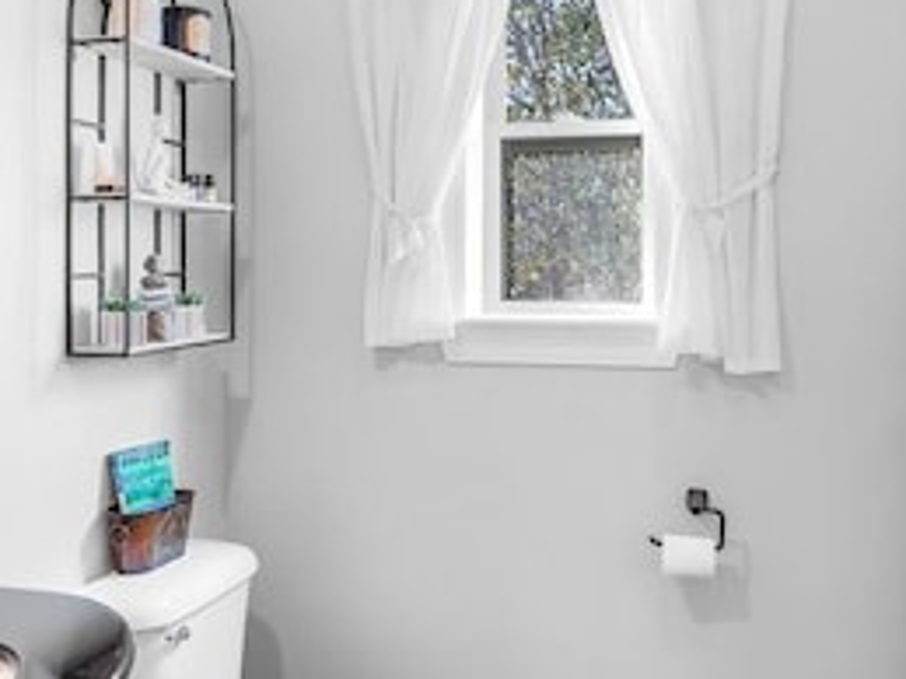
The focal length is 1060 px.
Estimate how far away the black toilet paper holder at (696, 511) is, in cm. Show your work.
Edges: (647, 535), (727, 535)
Real size ≈ 16.6 cm
Size in the image = 727 − 647 = 80 px
Depth = focal length × real size ÷ size in the image = 1060 × 16.6 ÷ 80 = 219.9 cm
